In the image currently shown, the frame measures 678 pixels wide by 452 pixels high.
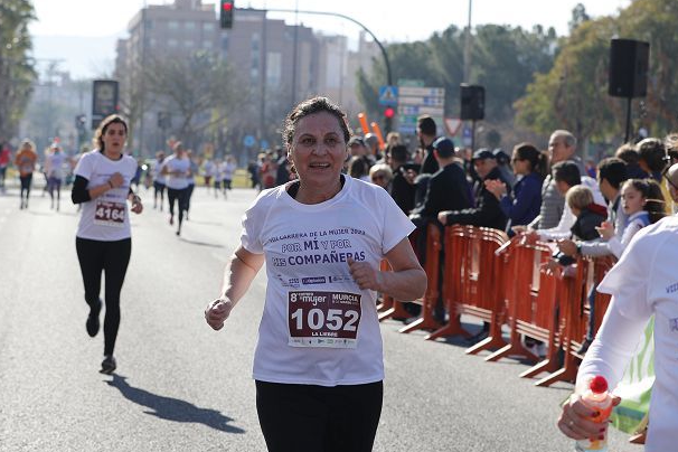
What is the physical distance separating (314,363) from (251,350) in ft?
29.1

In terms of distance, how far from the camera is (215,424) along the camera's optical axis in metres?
9.85

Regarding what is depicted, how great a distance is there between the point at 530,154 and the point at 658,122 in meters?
63.9

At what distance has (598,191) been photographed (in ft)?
45.5

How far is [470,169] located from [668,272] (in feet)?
62.5

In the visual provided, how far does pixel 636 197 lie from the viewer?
1100 centimetres

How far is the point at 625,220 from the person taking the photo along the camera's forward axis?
11550 millimetres

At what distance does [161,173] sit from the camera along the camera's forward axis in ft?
117

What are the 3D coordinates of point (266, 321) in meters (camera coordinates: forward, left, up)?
(5.42, 0.25, -0.33)

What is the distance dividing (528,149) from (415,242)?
7.33 feet

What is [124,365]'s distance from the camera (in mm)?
12615

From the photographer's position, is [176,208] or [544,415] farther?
[176,208]

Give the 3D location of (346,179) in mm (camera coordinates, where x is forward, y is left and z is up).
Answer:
(5586, -26, 166)

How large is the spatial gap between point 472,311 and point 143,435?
6484 millimetres

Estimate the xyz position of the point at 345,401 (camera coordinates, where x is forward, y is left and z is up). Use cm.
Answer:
(532, -2, -60)

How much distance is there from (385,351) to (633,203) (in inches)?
170

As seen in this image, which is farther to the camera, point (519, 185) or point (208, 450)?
point (519, 185)

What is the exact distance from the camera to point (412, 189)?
59.0 feet

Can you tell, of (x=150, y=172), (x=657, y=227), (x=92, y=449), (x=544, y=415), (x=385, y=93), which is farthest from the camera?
(x=150, y=172)

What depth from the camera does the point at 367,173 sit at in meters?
18.8

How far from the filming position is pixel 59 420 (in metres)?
9.77

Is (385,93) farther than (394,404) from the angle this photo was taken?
Yes

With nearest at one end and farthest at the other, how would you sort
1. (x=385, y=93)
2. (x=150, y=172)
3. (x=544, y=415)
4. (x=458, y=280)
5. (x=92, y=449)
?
(x=92, y=449) < (x=544, y=415) < (x=458, y=280) < (x=385, y=93) < (x=150, y=172)
